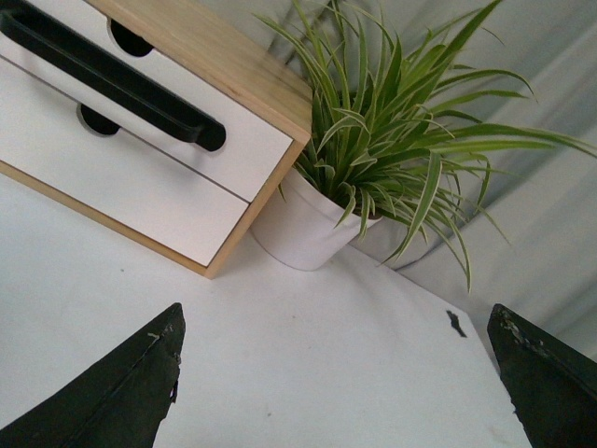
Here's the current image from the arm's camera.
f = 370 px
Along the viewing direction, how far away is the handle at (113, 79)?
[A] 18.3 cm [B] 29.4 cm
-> [B]
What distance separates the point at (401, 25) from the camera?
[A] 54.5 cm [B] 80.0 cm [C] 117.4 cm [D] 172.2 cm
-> [A]
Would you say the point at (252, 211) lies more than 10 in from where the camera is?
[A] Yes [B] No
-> [A]
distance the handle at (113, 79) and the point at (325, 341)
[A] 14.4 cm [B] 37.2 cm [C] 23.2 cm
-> [B]
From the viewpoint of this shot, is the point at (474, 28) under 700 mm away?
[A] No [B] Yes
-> [B]
